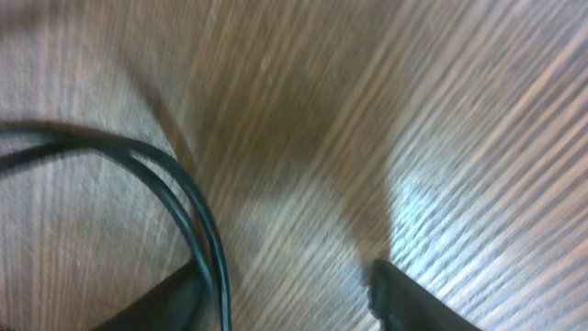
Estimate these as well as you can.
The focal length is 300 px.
[INFO] range to the point at [492, 254]: 0.091m
[INFO] the point at [314, 187]–the point at [185, 165] distance: 0.034m
[INFO] the point at [147, 288] behind the point at [440, 178] (depth): 0.024m
[INFO] the point at [230, 188] camera range: 0.080m
